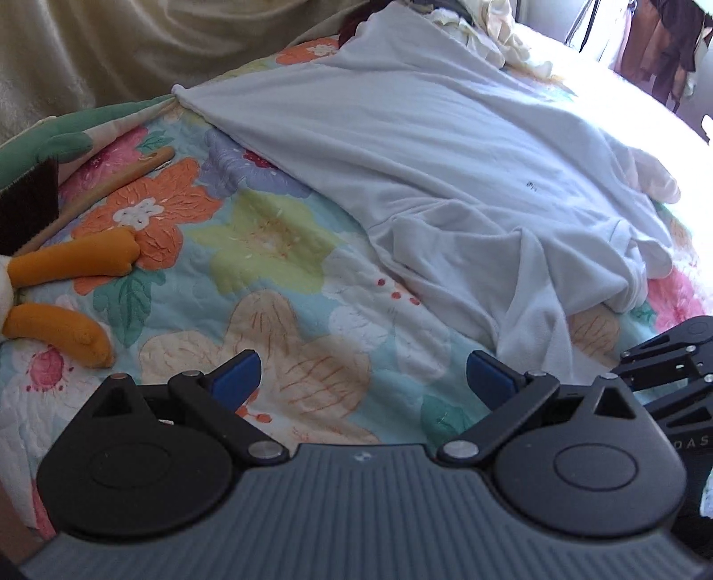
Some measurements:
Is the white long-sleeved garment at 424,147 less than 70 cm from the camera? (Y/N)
Y.
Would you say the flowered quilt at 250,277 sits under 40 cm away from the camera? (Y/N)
Y.
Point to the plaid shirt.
Not found.
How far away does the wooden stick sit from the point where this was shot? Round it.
31 cm.
